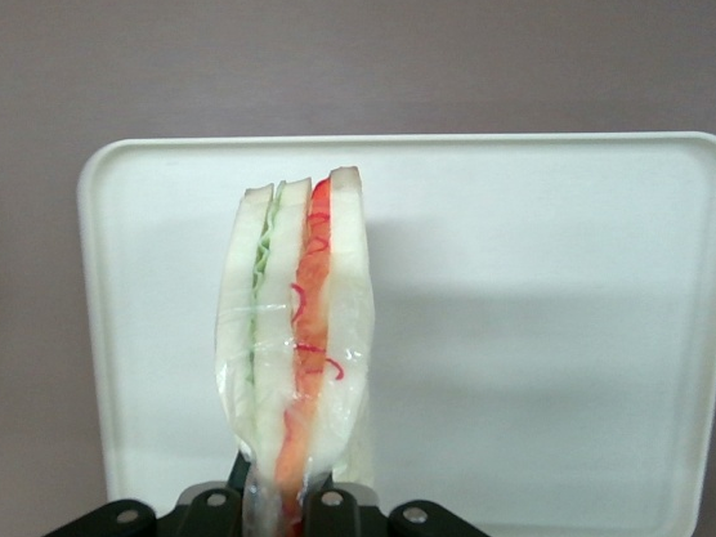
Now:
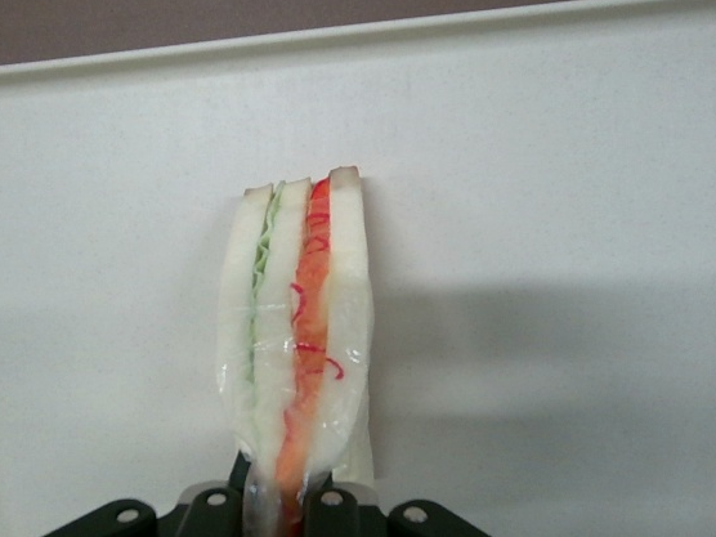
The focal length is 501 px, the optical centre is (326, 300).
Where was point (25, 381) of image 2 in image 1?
[178, 358]
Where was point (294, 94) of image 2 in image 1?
[401, 171]
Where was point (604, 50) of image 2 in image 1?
[615, 161]
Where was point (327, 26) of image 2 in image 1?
[429, 126]
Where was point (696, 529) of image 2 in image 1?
[648, 485]
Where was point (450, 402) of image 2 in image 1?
[489, 390]
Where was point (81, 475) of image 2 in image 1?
[214, 429]
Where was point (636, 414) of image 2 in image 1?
[616, 404]
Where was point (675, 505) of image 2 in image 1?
[636, 468]
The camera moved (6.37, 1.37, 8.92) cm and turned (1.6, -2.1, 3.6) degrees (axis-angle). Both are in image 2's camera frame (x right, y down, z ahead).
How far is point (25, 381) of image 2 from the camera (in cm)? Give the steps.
In image 1: (178, 358)
Lens distortion: small
Corrected for the turn = (178, 358) rotated by (-1.6, 2.1, -3.6) degrees = (202, 380)
Shift in x = 202 - 25 = 177 px
Pixels from centre = 202 - 326 = -124 px
Depth = (focal length * move right - pixels from centre * move ahead) / shift = (501 * 6.37 - (-124) * 8.92) / 177 = (3191.37 - (-1106.08)) / 177 = 4297.45 / 177 = 24.3 cm
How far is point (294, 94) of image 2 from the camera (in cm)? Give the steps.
In image 1: (401, 171)
Lens distortion: small
Corrected for the turn = (401, 171) rotated by (-1.6, 2.1, -3.6) degrees = (411, 180)
Shift in x = 411 - 294 = 117 px
Pixels from centre = 411 - 326 = 85 px
Depth = (focal length * move right - pixels from centre * move ahead) / shift = (501 * 6.37 - 85 * 8.92) / 117 = (3191.37 - 758.2) / 117 = 2433.17 / 117 = 20.8 cm
